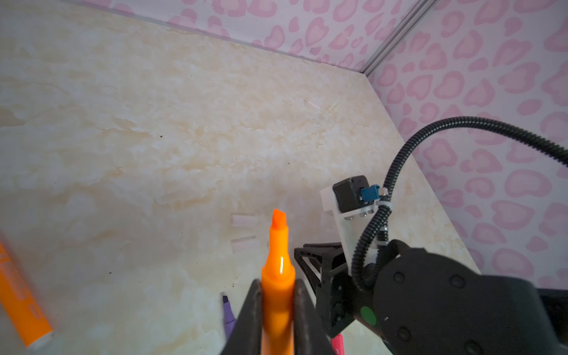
How far back from the lens is the pen at pixel [278, 267]? In millimetres, please. Number only. -> 81
Check if point [299, 291] is closer to camera than point [201, 326]. (yes/no) -> Yes.
Which object, point [47, 219] or point [448, 233], has more distance to the camera? -> point [448, 233]
Checking: how far is point [468, 290] from my camera right now? In millimetres, please. Number only. -> 100
Quick one: point [119, 253] or point [416, 211], which is farther out from the camera? -> point [416, 211]
How far does point [468, 290] sit from the pen at pixel [278, 267]? In millimetres, please. Number only. -> 100
